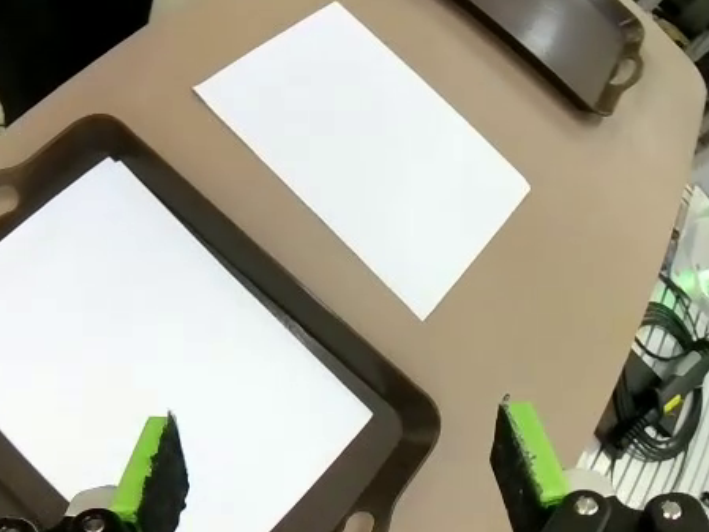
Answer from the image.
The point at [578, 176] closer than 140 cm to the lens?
Yes
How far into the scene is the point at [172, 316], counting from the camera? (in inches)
17 in
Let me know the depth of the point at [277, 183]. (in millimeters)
494 mm
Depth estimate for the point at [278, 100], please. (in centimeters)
52 cm
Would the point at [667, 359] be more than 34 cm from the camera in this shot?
Yes
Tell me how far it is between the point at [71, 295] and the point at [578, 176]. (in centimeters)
55 cm
